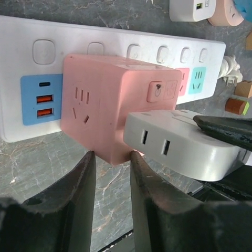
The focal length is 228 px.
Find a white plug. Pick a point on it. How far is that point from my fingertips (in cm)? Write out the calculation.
Where the fingertips would meet: pixel (112, 155), depth: about 14.9 cm
White plug: pixel (177, 144), depth: about 9.8 cm
Forward = object depth - fingertip depth = 9.8 - 14.9 = -5.1 cm
Right of the fingertips: about 2.9 cm
Down from the fingertips: about -1.1 cm
Total distance = sqrt(forward^2 + right^2 + down^2) = sqrt((-5.1)^2 + 2.9^2 + (-1.1)^2) = 6.0 cm
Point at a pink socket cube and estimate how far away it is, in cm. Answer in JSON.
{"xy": [109, 105], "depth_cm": 12.7}
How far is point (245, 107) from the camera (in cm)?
47.1
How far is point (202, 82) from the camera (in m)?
0.290
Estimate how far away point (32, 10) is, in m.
0.160
